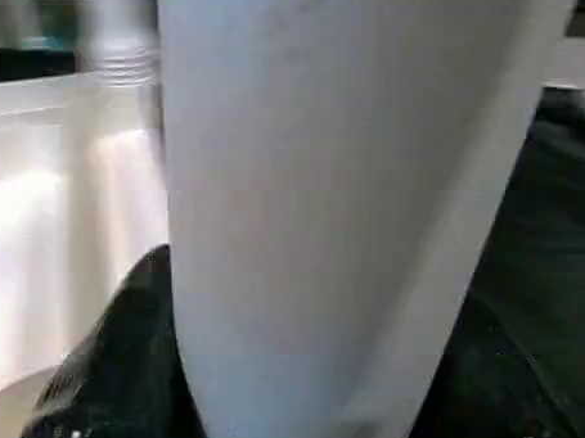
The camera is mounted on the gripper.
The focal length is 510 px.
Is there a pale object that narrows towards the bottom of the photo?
Yes, there is.
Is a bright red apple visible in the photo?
No, there is no bright red apple in view.
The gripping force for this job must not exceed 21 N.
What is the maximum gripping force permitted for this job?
21 N
Checking: how far is the spot at (358, 175) from the point at (325, 179) (m)? Tell me briefly.
Roughly 0.003m in a straight line.
ok so the point at (325, 179) and the spot at (153, 314), which one is further away from the camera in this shot
Answer in a sentence.
The spot at (153, 314) is more distant.
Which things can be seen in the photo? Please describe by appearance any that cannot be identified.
Pale tapering object, white panelled surface, ringed white part, dark shapes
